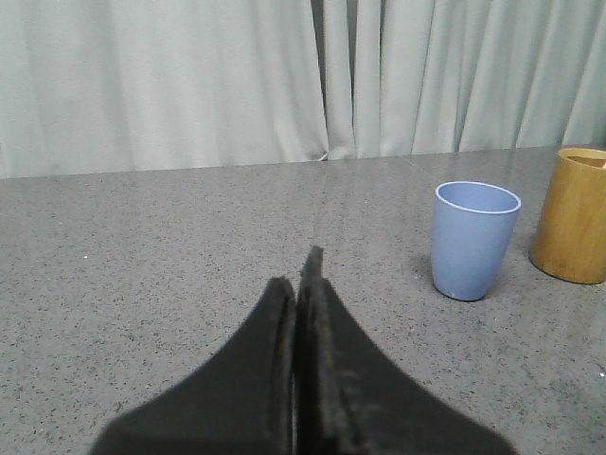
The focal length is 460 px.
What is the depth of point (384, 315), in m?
0.448
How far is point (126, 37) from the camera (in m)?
0.710
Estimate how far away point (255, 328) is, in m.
0.091
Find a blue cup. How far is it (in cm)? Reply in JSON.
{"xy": [473, 240], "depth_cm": 43.2}
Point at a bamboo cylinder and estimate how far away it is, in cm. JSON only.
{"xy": [575, 214], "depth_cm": 48.3}
